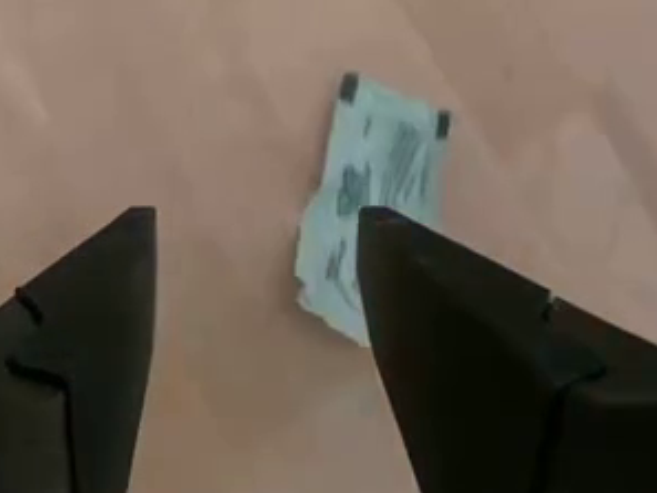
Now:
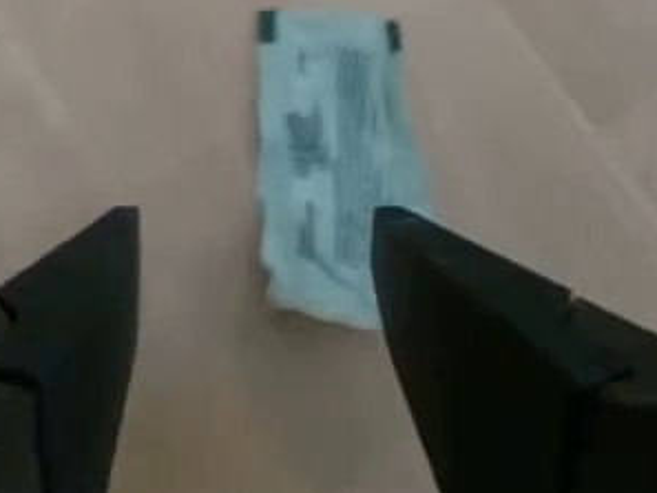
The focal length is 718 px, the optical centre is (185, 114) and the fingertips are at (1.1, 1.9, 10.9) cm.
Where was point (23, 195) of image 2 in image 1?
[17, 191]
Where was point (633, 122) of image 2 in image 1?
[529, 156]
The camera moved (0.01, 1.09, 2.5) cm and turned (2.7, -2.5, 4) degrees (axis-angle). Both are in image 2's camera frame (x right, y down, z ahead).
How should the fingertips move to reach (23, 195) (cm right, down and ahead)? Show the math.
Same point in image 1: (17, 191)
Lens distortion: small
Without the rotation = (17, 191) rotated by (-2.7, 2.5, -4) degrees = (56, 235)
Parallax in y = 235 − 195 = 40 px
Pixels from centre = 235 − 114 = 121 px
Depth = (focal length × move down − pixels from centre × move ahead) / parallax = (718 × 1.09 − 121 × 2.5) / 40 = (782.62 − 302.5) / 40 = 480.12 / 40 = 12.0 cm
Right of the camera = (x − centre x) × depth / focal length = (23 − 185) × 12.0 / 718 = -2.7 cm
Down from the camera = (y − centre y) × depth / focal length = (195 − 114) × 12.0 / 718 = 1.4 cm
From the fingertips = (right, down, depth) − fingertips = (-2.7, 1.4, 12.0) − (1.1, 1.9, 10.9) = (-3.8, -0.5, 1.1) cm
Would the fingertips close on that exact spot? maybe
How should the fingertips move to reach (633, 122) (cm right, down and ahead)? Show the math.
Same point in image 1: (529, 156)
Lens distortion: small
Without the rotation = (529, 156) rotated by (-2.7, 2.5, -4) degrees = (573, 165)
Parallax in x = 573 − 633 = -60 px
Pixels from centre = 573 − 185 = 388 px
Depth = (focal length × move right − pixels from centre × move ahead) / parallax = (718 × 0.01 − 388 × 2.5) / (-60) = (7.18 − 970) / (-60) = -962.82 / (-60) = 16.0 cm
Right of the camera ≈ 10.1 cm
Down from the camera ≈ 0.2 cm
From the fingertips = (right, down, depth) − fingertips = (10.1, 0.2, 16.0) − (1.1, 1.9, 10.9) = (9.0, -1.7, 5.1) cm
Would the fingertips close on that exact spot? no
